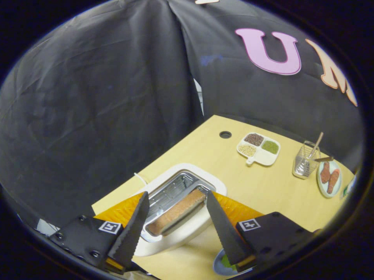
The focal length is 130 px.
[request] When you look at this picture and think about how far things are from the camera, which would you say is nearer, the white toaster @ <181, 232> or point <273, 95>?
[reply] white toaster @ <181, 232>
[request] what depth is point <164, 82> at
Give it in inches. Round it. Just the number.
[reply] 24
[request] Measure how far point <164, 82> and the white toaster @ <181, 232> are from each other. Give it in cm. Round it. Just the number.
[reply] 69
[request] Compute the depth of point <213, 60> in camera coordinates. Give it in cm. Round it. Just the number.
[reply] 53
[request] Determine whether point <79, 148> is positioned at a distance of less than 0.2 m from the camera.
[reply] no
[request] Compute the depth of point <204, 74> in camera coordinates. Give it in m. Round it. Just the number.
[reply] 0.62
